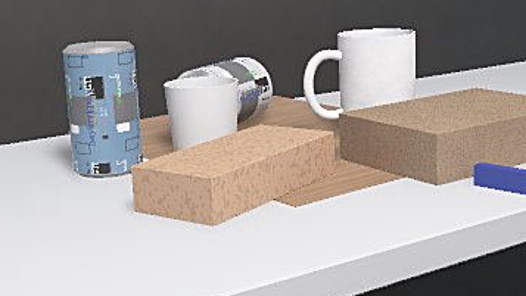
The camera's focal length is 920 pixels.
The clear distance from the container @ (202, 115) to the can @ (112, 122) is 1.8 inches.
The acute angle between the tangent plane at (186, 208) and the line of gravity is 0 deg.
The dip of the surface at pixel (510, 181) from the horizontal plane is 90 deg.
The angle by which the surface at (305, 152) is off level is 89 deg.
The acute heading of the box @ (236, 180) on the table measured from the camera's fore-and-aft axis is 37 deg.
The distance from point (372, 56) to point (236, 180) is 10.8 inches.
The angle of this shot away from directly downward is 77 deg.
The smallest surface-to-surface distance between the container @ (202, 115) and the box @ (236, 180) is 2.6 inches.
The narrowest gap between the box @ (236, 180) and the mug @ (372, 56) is 3.8 inches.
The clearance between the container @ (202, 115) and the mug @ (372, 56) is 2.7 inches.
